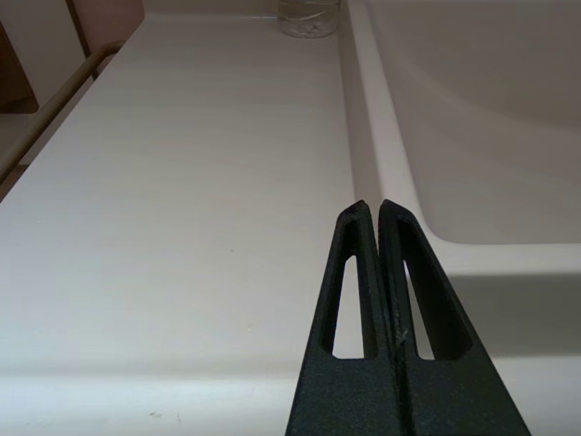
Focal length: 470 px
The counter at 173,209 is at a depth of 30 centimeters.
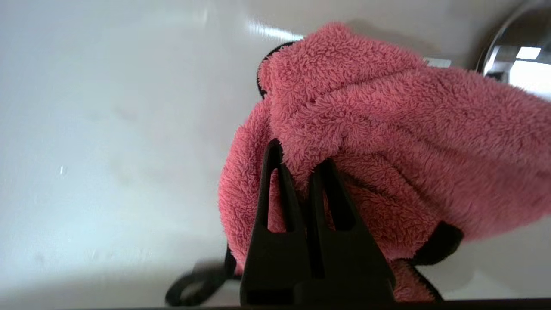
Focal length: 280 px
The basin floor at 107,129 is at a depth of 17 centimeters.
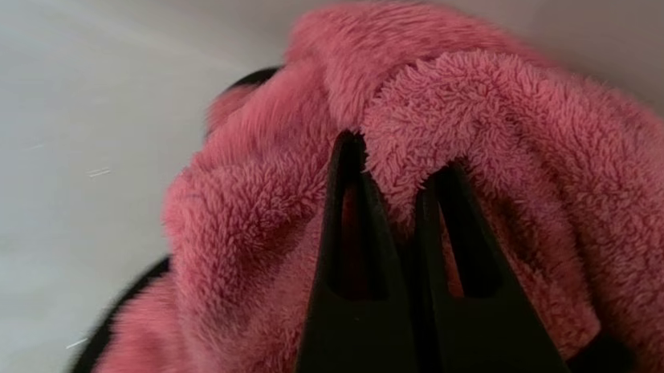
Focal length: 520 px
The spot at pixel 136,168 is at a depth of 18 centimeters.
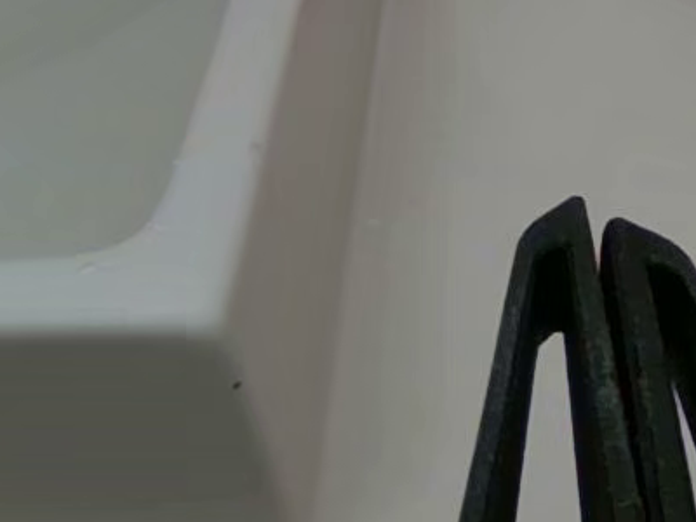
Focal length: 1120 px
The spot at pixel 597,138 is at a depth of 27 centimeters.
